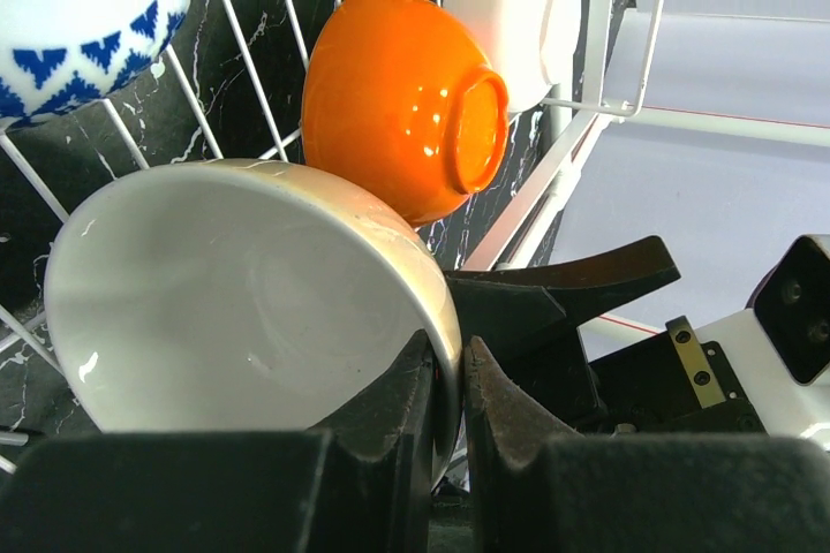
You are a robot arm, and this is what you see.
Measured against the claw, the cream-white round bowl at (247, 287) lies left.
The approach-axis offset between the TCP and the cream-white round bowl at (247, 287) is 0.02m.
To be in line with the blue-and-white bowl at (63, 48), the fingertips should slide 0.07m to the left.
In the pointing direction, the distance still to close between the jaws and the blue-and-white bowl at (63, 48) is 0.01m.
